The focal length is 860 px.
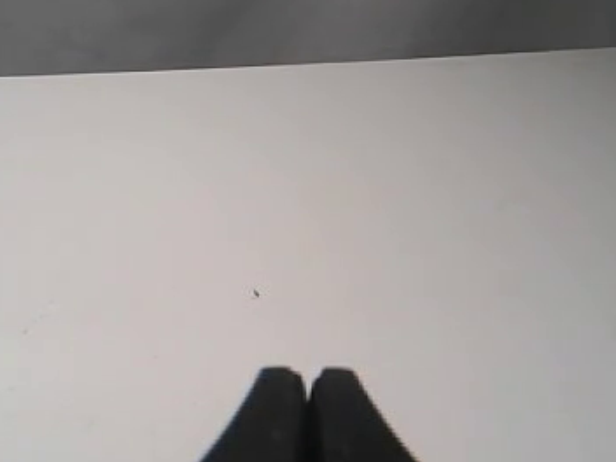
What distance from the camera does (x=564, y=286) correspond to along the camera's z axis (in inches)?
16.98

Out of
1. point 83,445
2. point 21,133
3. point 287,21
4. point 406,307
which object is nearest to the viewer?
point 83,445

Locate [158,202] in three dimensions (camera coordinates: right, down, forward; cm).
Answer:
(-8.8, -1.7, 50.4)

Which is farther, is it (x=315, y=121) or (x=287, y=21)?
(x=287, y=21)

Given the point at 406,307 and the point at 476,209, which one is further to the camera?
the point at 476,209

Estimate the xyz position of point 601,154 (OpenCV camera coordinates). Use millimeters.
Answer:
(182, -47, 540)

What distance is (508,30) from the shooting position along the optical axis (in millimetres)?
843

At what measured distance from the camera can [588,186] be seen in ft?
1.670

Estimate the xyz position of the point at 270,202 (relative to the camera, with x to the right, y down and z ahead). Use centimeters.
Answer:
(-2.2, -1.7, 50.2)

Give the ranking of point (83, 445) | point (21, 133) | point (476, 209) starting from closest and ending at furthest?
point (83, 445)
point (476, 209)
point (21, 133)

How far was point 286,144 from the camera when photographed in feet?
1.839

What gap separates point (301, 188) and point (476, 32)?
408mm

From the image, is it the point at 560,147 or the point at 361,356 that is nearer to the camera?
the point at 361,356

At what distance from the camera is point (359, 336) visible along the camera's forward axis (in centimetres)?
40.2

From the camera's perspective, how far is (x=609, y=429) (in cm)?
35.3

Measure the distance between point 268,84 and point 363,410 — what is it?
0.554 m

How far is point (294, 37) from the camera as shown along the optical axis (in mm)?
861

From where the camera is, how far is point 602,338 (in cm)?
39.9

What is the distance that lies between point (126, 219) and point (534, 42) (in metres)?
0.515

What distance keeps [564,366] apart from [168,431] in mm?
174

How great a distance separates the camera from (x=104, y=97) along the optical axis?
62.9cm

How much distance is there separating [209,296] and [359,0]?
491mm

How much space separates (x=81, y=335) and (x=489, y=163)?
0.268 m
